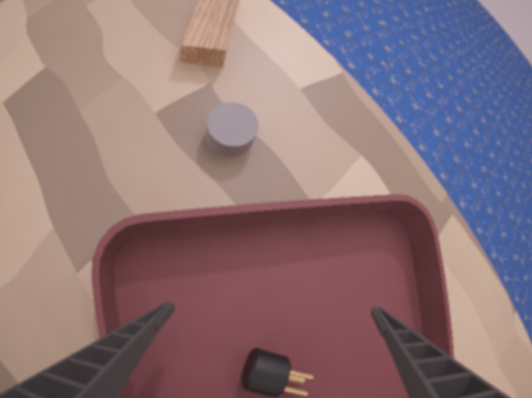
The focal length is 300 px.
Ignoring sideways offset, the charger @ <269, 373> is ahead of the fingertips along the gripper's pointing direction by 1.2 cm.
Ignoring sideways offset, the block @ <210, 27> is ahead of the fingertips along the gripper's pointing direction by 11.4 cm.
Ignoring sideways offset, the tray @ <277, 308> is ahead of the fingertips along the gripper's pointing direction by 5.7 cm.
